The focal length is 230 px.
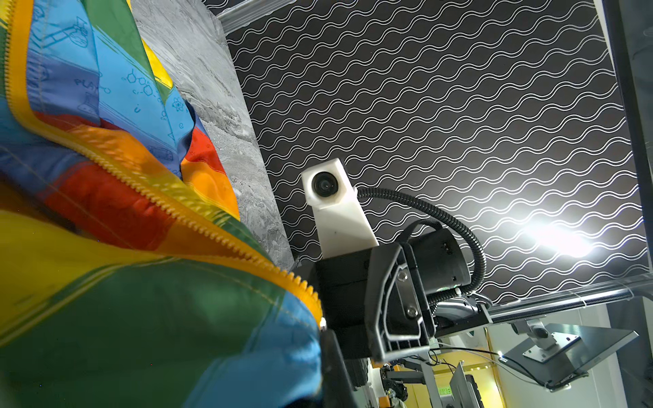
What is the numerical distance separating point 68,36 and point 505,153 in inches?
30.27

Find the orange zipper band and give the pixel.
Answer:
(197, 218)

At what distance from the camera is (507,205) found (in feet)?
1.904

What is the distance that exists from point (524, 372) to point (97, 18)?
2.665ft

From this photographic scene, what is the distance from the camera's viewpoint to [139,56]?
0.222 metres

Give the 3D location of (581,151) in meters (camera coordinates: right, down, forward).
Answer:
(0.621, -0.090, 0.541)

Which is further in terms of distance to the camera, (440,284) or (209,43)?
(209,43)

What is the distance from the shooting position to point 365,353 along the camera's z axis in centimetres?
15.8

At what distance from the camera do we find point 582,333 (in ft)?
1.486

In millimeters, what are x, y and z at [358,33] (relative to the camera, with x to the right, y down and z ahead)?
(103, -409, 627)

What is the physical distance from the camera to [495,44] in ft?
1.864

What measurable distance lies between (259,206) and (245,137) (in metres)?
0.185

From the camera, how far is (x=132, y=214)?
0.378 ft

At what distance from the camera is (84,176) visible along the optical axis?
4.72 inches

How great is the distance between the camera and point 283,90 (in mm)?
675

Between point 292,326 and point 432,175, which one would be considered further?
point 432,175

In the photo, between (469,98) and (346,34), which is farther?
(346,34)

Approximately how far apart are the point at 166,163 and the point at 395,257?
245mm
